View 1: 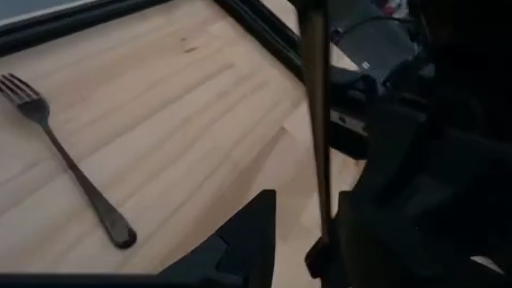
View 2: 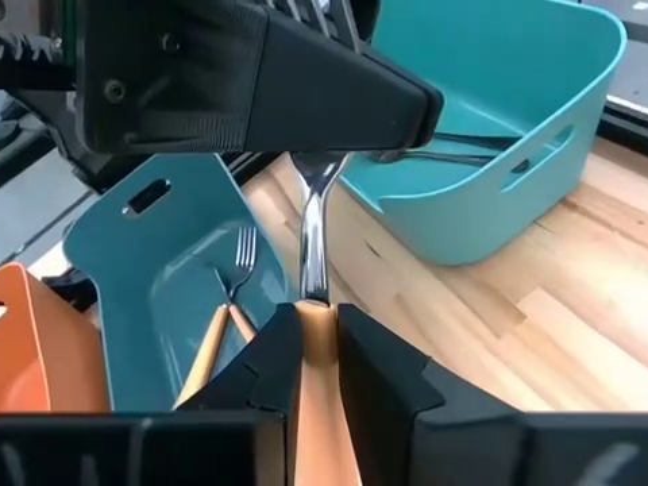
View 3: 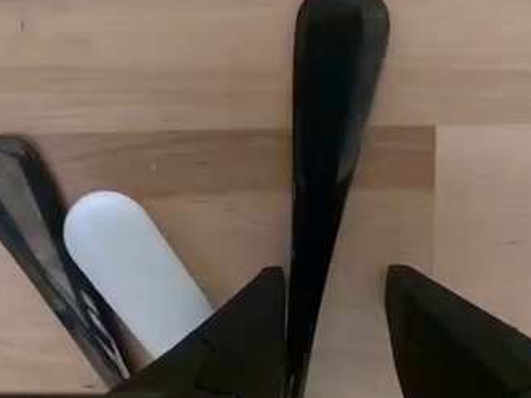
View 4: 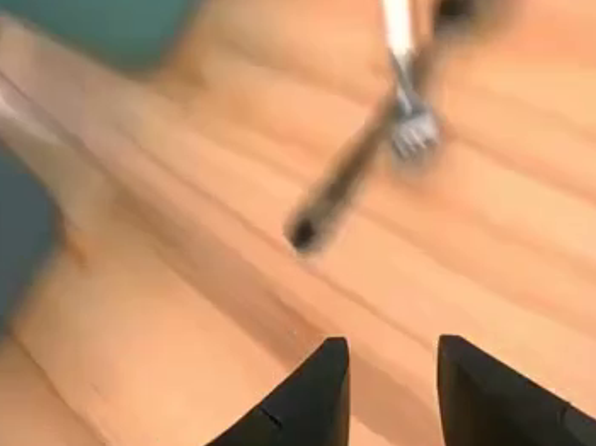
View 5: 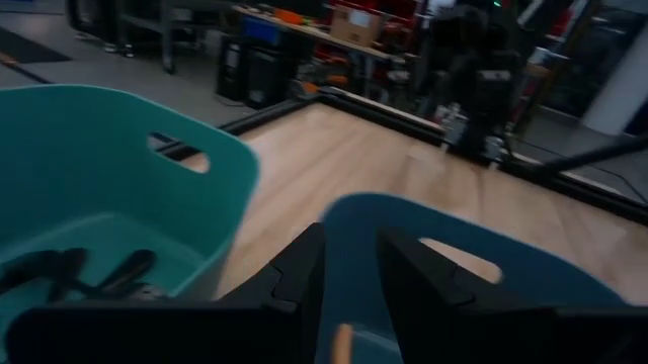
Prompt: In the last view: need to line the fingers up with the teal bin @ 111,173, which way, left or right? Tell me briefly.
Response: Confirmed: left.

